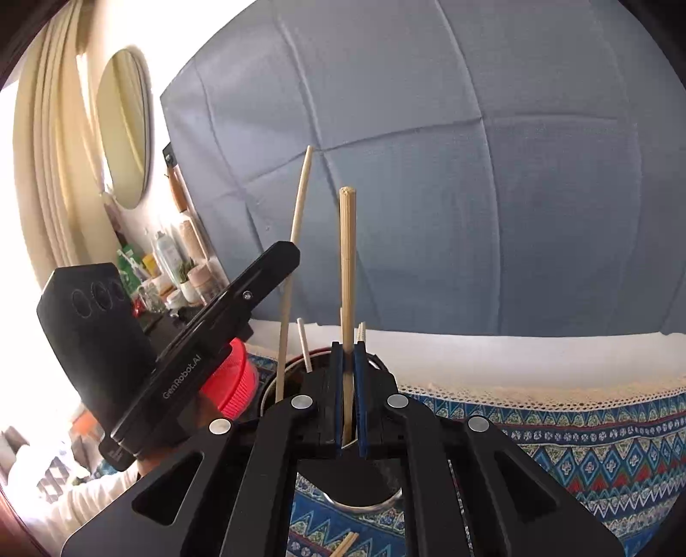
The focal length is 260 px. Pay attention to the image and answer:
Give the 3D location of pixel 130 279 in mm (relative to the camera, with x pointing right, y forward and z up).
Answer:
(-845, 800, 21)

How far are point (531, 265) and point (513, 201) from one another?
88 millimetres

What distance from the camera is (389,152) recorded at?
0.937 feet

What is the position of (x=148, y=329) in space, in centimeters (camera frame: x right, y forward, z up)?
(-58.0, 62.6, -13.3)

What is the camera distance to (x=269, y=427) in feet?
0.218

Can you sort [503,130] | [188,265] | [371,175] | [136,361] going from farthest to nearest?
[188,265]
[371,175]
[503,130]
[136,361]

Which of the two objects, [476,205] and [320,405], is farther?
[476,205]

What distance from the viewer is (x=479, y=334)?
370 mm

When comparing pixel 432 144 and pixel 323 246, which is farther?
pixel 323 246

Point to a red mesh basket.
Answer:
[236,381]

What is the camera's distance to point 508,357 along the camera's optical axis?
0.323 meters

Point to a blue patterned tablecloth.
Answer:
(579,450)

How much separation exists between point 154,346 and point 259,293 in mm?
602

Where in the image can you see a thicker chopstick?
(347, 257)

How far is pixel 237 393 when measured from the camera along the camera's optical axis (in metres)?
0.324

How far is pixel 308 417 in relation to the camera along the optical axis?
75 millimetres

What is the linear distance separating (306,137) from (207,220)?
13.32 inches

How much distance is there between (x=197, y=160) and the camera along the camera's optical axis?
17.46 inches

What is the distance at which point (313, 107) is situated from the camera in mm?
292

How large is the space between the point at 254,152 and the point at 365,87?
0.695ft
